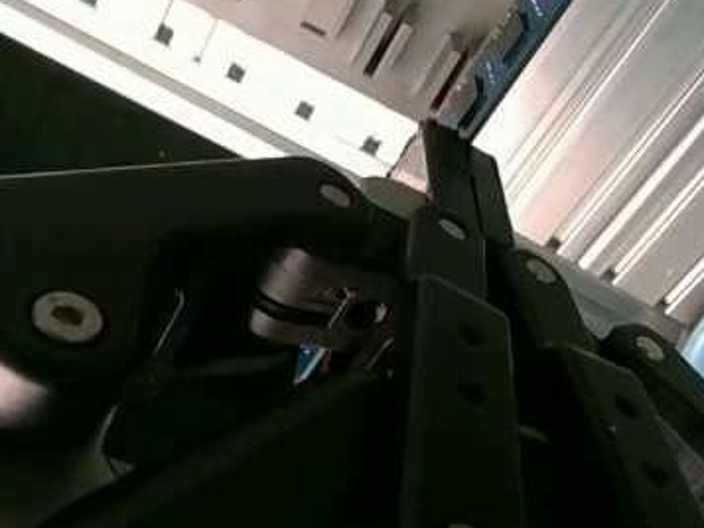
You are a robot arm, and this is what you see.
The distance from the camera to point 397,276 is 4.4 inches.
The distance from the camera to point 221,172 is 4.3 inches.
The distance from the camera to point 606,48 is 14.8 inches.
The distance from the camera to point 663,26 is 14.4 inches.
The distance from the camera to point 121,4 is 15.3 inches.
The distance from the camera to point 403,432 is 3.2 inches.
